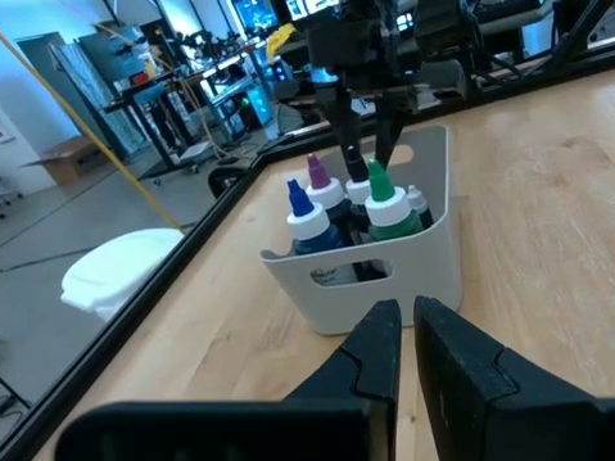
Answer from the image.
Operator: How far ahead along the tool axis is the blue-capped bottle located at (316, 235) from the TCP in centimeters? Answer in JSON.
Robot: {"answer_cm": 16.9}
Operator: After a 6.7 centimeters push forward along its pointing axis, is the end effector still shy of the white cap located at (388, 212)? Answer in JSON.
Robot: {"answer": true}
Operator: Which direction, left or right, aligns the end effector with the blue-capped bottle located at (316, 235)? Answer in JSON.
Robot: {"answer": "left"}
